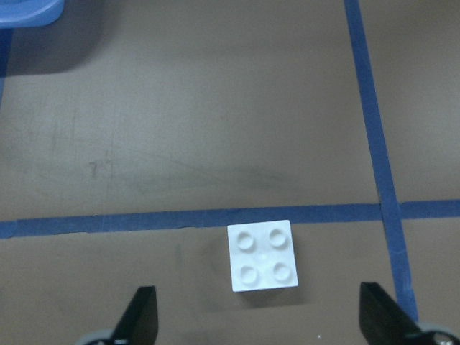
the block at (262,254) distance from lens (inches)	6.5
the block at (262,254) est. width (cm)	3.2
